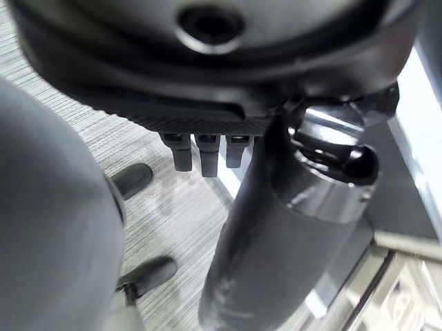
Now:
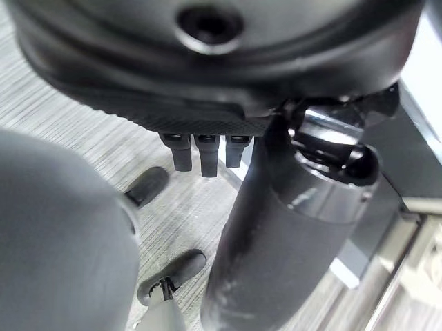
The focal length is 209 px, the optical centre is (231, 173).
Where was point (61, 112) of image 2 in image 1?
[50, 91]
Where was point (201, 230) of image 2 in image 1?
[176, 237]
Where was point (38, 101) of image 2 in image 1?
[28, 75]
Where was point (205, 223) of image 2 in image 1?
[182, 230]
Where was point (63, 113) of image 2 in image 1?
[53, 92]
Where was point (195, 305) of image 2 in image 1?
[156, 317]
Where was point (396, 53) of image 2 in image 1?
on the gripper
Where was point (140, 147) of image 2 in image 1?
[128, 141]
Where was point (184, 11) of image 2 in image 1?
on the gripper
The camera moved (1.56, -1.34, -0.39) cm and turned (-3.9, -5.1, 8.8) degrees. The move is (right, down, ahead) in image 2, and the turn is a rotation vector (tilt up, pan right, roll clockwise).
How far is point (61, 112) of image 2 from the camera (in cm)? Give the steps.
In image 1: (50, 91)
Lens distortion: small
With the camera's turn undone = (50, 91) rotated by (3.9, 5.1, -8.8) degrees = (66, 107)
Disparity in x = 66 - 61 = 5 px, too small to triangulate
Estimated depth ≈ 56.8 cm
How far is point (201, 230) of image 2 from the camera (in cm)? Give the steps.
In image 1: (176, 237)
Lens distortion: small
With the camera's turn undone = (176, 237) rotated by (3.9, 5.1, -8.8) degrees = (205, 227)
Disparity in x = 205 - 201 = 4 px, too small to triangulate
Estimated depth ≈ 64.0 cm
